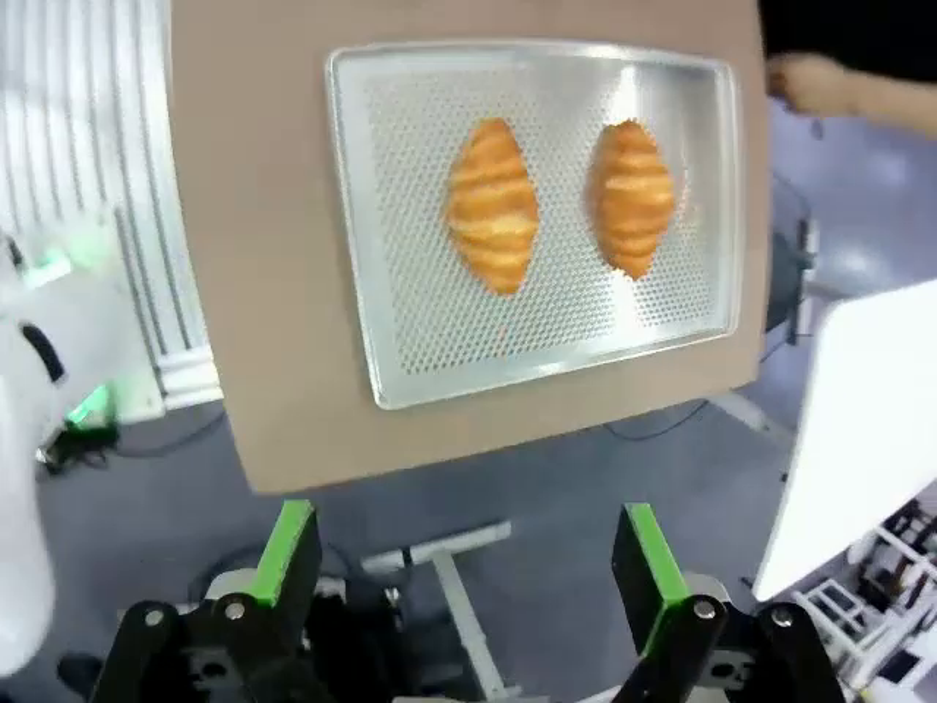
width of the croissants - 7.3 cm
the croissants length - 14.5 cm
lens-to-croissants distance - 39.2 cm
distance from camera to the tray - 41.9 cm
